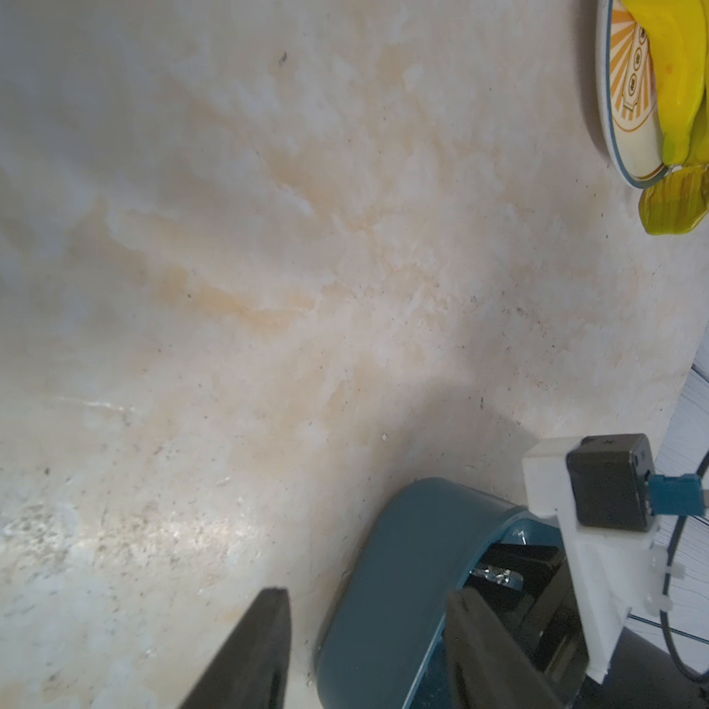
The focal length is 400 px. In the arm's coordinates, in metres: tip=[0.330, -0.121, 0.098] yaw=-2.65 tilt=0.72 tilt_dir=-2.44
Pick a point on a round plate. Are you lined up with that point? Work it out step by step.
Round plate: at (624, 70)
Going straight down, the gripper lands at: (213, 451)
Gap right in the picture ≈ 0.289 m
Gap up in the picture ≈ 0.169 m
Picture right, in the arm's axes = (cos(yaw), sin(yaw)) = (cos(-2.65), sin(-2.65)) = (-0.882, -0.472)
Picture up, in the arm's axes = (-sin(yaw), cos(yaw)) = (0.472, -0.882)
Move = gap right × picture right + gap up × picture up = 0.289 × (-0.882, -0.472) + 0.169 × (0.472, -0.882) = (-0.175, -0.285) m
New position = tip + move = (0.330, -0.121) + (-0.175, -0.285) = (0.155, -0.406) m
Distance to move = √((-0.175)² + (-0.285)²) = 0.334 m
Lined up (within 0.02 m)? 0.334 ≥ 0.02, so no
